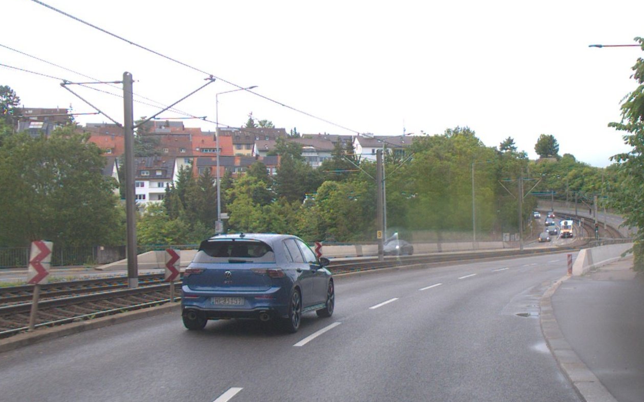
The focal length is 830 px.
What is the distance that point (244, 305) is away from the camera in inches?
451

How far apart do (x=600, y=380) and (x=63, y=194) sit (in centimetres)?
3834

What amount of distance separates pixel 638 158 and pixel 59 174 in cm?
3401

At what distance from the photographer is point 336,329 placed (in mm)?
12710

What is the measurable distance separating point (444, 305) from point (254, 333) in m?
6.27

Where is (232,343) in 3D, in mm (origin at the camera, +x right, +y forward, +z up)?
(-1213, 11304, -1842)

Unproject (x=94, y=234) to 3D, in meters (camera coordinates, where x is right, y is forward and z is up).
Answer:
(-12.71, 47.56, -1.82)

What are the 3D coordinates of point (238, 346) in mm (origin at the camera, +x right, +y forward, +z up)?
(-1111, 11081, -1843)

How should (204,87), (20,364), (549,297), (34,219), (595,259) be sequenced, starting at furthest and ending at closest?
(34,219) > (595,259) > (204,87) > (549,297) > (20,364)

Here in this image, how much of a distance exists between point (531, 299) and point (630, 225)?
2.66m

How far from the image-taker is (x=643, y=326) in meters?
12.0

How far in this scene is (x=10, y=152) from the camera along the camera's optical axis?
44.7 meters

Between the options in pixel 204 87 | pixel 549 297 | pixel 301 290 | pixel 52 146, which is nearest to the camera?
pixel 301 290

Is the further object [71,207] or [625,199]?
[71,207]

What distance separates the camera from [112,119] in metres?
23.5

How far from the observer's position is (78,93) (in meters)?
23.8

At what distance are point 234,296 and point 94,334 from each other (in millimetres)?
2184

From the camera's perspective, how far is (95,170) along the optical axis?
1821 inches

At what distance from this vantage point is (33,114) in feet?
78.7

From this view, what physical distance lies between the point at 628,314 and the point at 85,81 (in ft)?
53.2

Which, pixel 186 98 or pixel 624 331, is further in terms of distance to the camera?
pixel 186 98

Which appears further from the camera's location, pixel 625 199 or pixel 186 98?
pixel 186 98

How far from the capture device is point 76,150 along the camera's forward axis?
145ft
